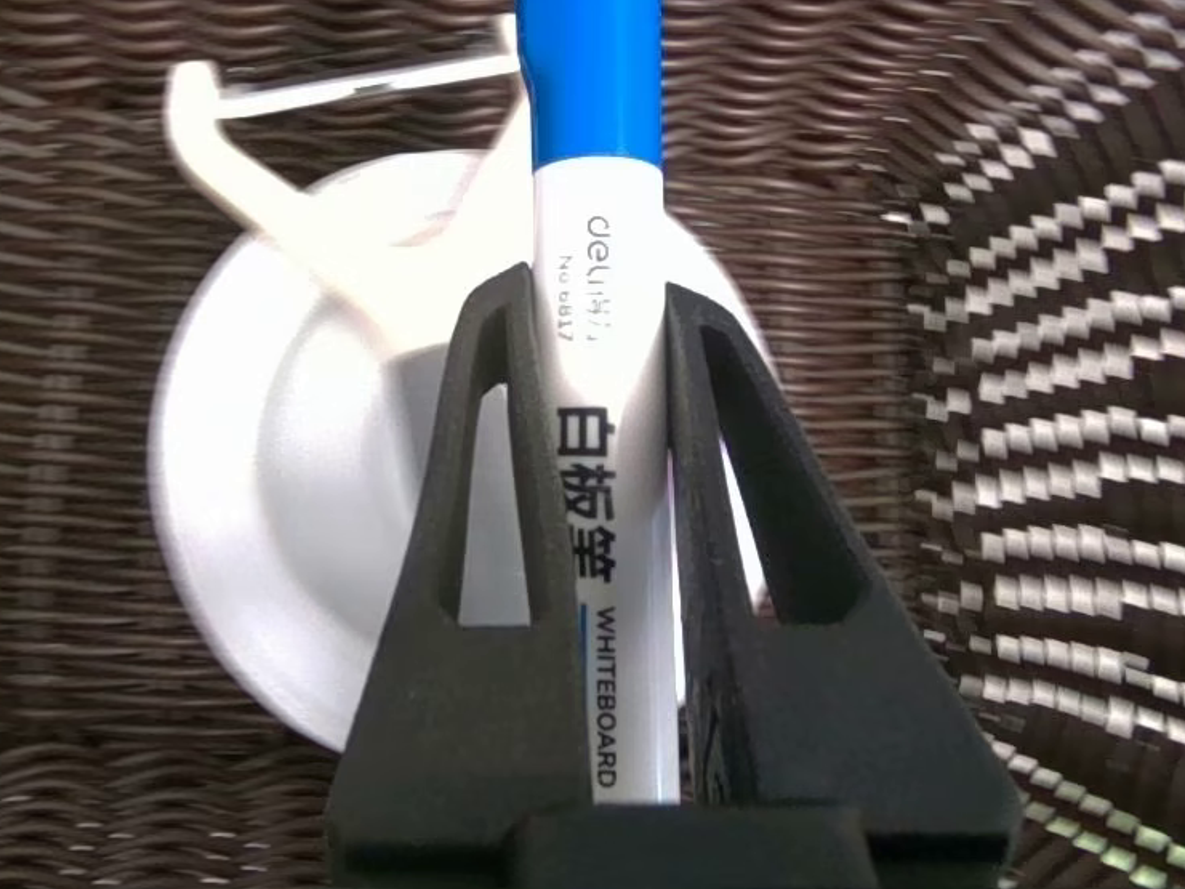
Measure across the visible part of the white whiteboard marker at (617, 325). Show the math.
Physical size: about 1.7 cm
Edge pixels: (544, 327), (662, 324)
Size in pixels = sqrt((662 - 544)^2 + (327 - 324)^2) = 118 px
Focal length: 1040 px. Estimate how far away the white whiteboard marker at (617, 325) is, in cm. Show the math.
Distance = focal length * physical size / size in pixels = 1040 * 1.7 / 118 = 15.0 cm
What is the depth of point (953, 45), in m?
0.199
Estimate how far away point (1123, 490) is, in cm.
18.7
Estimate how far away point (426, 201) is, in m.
0.180
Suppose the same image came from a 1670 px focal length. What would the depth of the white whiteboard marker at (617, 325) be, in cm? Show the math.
Distance = focal length * physical size / size in pixels = 1670 * 1.7 / 118 = 24.1 cm
